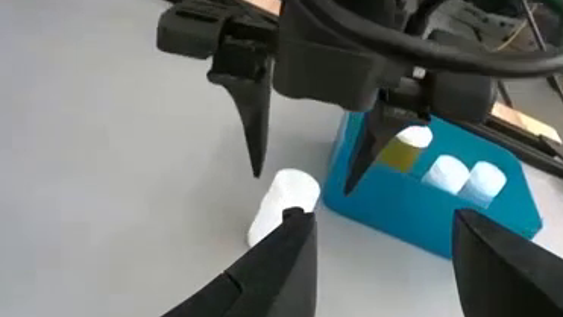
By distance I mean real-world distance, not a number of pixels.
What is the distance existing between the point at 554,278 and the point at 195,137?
39.9 centimetres

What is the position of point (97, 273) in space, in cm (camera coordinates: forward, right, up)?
(31.2, -10.8, -6.9)

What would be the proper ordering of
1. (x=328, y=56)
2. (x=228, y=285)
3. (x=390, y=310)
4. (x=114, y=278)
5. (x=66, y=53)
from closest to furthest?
(x=228, y=285) → (x=328, y=56) → (x=114, y=278) → (x=390, y=310) → (x=66, y=53)

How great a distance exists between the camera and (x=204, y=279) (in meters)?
0.33

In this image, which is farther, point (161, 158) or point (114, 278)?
point (161, 158)

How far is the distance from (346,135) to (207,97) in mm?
163

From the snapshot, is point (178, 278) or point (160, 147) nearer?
point (178, 278)

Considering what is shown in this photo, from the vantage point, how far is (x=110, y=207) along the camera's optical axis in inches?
13.96

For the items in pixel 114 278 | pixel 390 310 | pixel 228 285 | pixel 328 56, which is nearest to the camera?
pixel 228 285

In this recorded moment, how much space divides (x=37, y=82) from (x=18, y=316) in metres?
0.22

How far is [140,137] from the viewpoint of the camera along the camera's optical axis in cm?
42.3

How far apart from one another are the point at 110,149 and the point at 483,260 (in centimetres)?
35.6

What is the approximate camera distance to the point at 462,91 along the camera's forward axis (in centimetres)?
25.2

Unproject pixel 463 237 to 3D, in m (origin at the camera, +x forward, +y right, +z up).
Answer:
(0.095, 0.036, -0.016)

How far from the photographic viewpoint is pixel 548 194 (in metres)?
0.62

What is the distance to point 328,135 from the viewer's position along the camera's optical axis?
0.53m

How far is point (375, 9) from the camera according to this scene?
0.738ft

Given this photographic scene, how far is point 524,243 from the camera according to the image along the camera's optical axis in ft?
0.27

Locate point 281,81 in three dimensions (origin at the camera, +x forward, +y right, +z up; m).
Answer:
(0.210, 0.001, 0.033)

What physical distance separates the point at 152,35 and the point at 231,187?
0.24 meters

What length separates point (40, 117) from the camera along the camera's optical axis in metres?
0.40

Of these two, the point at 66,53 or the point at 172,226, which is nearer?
the point at 172,226

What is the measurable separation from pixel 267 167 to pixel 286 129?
0.07 m
